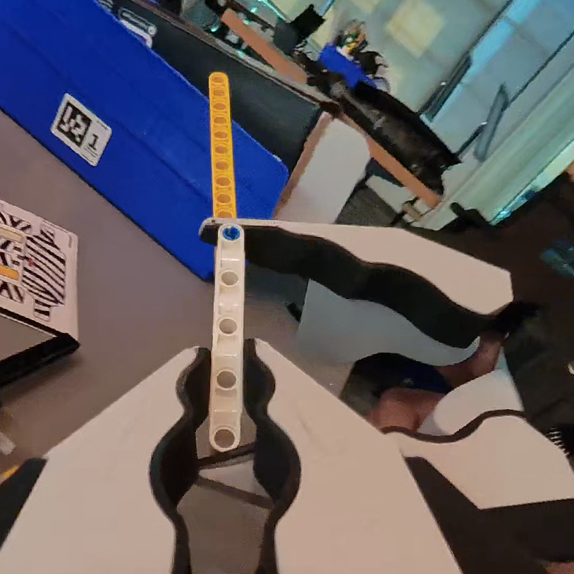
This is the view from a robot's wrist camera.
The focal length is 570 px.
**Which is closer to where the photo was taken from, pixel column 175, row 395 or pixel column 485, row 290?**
Pixel column 175, row 395.

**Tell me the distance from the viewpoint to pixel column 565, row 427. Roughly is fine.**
7 inches.

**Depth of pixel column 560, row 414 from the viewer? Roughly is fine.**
7 inches.

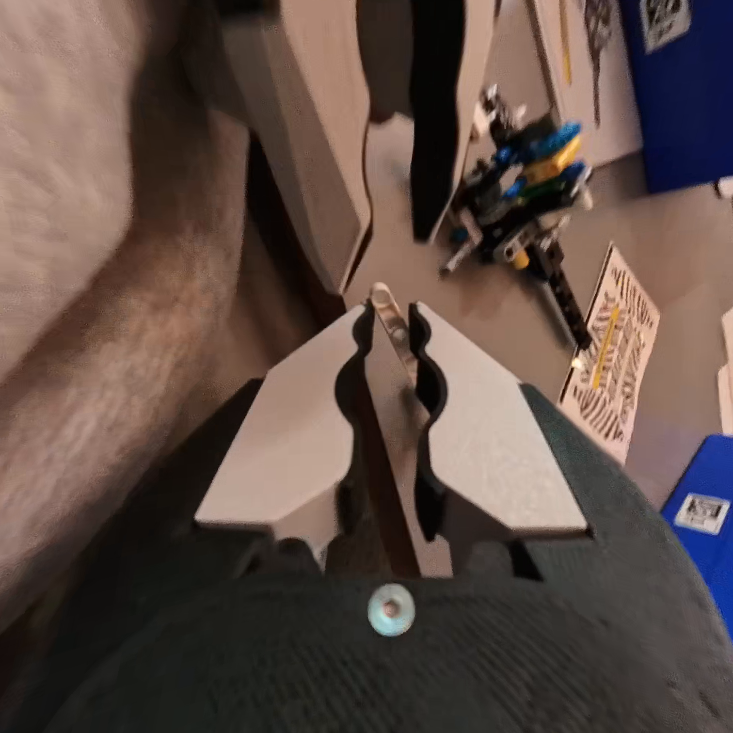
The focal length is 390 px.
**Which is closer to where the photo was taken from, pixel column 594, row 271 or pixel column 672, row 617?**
Pixel column 672, row 617.

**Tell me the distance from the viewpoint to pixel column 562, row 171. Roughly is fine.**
7 inches.

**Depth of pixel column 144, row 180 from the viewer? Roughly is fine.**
4 inches.

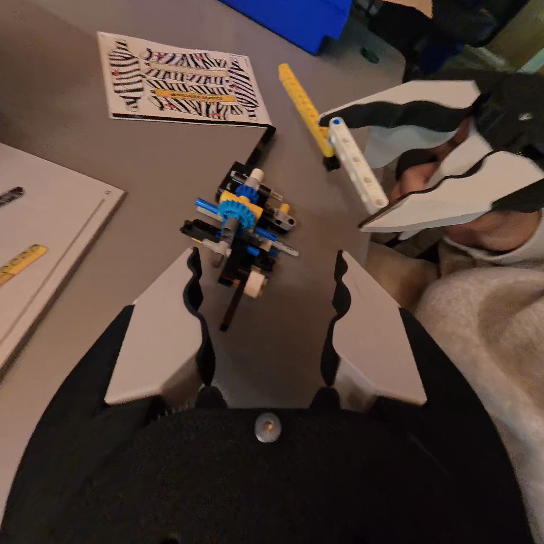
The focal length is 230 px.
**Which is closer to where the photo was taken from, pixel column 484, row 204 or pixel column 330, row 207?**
Pixel column 484, row 204.

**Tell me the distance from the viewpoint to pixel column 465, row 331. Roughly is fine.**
7 inches.

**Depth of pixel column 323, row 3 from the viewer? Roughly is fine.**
10 inches.

